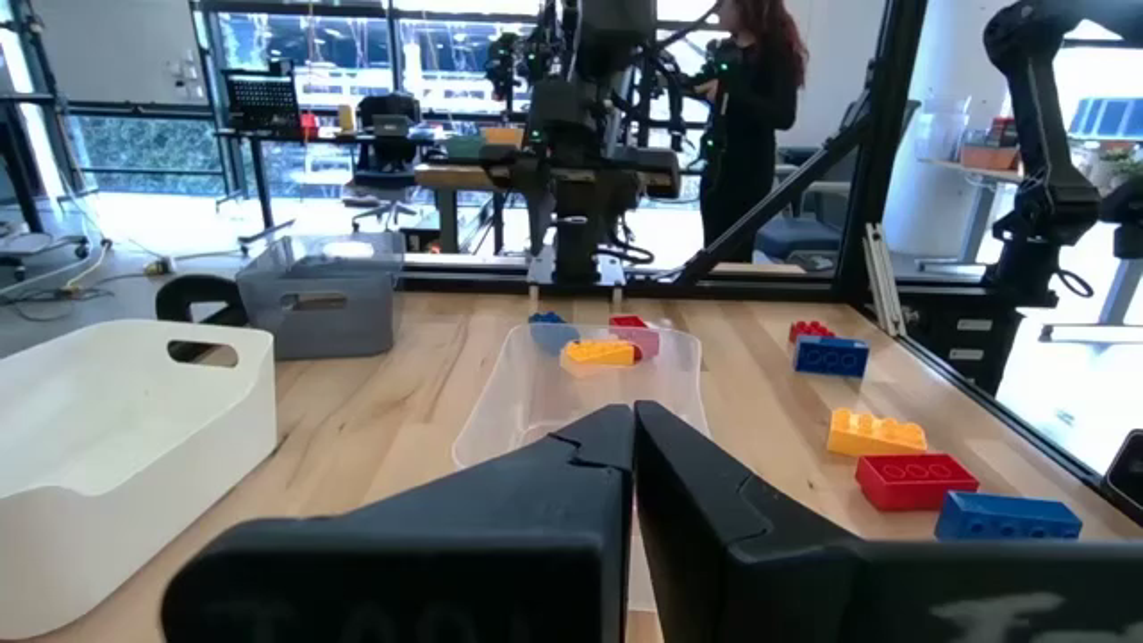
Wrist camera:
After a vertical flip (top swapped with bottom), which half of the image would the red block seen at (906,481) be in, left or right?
right
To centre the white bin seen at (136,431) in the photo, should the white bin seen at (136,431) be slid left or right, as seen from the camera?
right
